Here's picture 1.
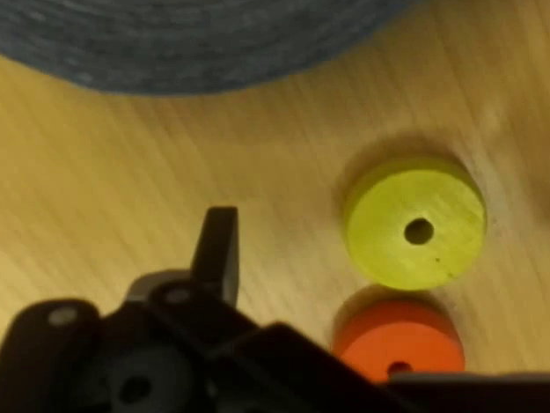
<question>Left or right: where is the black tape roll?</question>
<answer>left</answer>
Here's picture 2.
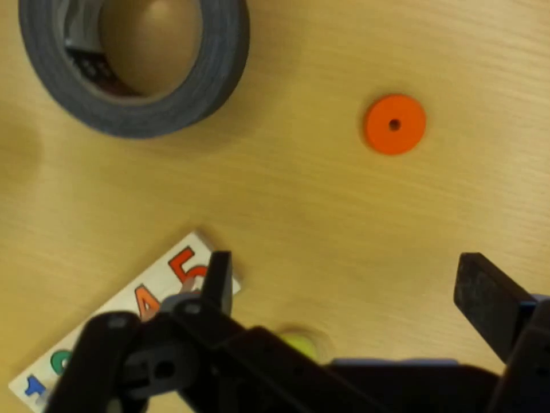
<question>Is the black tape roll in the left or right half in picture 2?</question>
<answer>left</answer>
